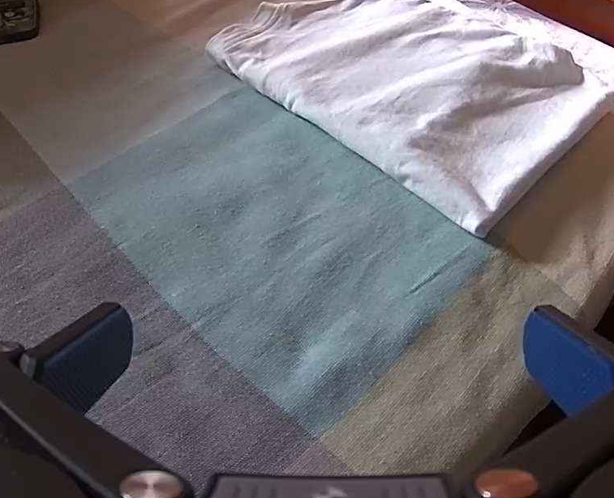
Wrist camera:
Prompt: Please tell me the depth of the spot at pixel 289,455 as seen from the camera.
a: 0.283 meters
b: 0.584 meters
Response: a

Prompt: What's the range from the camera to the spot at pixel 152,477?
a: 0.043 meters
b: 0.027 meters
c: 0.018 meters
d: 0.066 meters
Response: d

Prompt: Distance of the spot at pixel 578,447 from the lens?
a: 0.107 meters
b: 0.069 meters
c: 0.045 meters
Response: b

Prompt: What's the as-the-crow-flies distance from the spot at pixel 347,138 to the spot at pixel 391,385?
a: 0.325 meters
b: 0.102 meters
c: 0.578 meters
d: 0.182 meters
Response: d

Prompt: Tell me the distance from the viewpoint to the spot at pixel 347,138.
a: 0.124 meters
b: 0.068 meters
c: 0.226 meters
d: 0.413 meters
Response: d

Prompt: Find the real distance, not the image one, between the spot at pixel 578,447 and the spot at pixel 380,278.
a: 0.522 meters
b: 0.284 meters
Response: b

